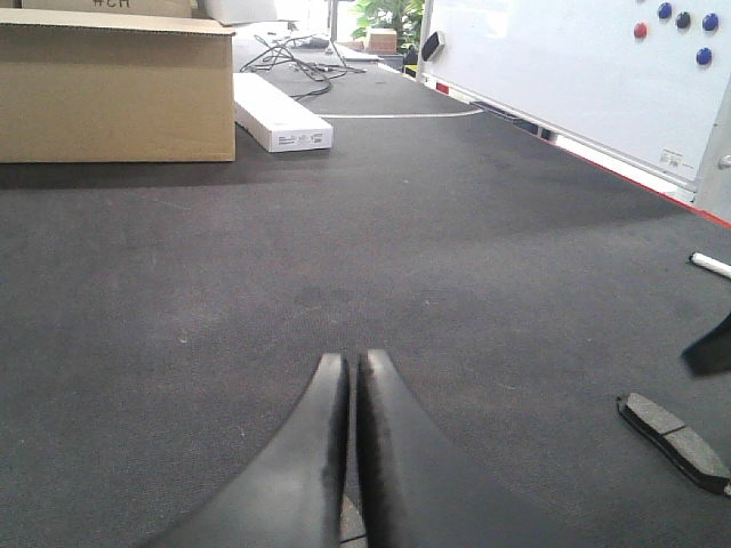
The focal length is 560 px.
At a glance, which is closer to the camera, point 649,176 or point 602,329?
point 602,329

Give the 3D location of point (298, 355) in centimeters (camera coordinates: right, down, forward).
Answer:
(-5.2, 10.5, 55.1)

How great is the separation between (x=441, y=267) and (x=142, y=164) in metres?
0.573

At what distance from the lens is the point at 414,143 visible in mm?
1245

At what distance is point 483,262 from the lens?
2.498 ft

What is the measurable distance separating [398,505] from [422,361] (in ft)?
1.630

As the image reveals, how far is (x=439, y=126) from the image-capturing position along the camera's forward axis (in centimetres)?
139.4

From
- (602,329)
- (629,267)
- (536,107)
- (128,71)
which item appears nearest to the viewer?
(602,329)

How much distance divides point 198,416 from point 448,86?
1.513m

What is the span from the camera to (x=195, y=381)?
19.91 inches

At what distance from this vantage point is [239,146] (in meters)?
1.120

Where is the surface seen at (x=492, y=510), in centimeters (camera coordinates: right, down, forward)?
(1.7, 3.2, 6.9)

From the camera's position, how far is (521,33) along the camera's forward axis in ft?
4.681

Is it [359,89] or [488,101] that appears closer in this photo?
[488,101]

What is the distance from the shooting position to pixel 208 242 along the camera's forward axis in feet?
2.461

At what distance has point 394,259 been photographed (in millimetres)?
745

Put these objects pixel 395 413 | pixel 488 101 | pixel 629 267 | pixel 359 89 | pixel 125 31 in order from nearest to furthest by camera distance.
pixel 395 413, pixel 629 267, pixel 125 31, pixel 488 101, pixel 359 89

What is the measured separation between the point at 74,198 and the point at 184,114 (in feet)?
0.787

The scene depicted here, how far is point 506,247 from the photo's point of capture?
80.8 centimetres

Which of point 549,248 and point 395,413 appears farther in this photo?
point 549,248

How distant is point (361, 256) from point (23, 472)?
0.447 meters

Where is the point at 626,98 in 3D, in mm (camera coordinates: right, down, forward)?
(550, -301, 1140)

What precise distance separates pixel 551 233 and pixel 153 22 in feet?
2.335
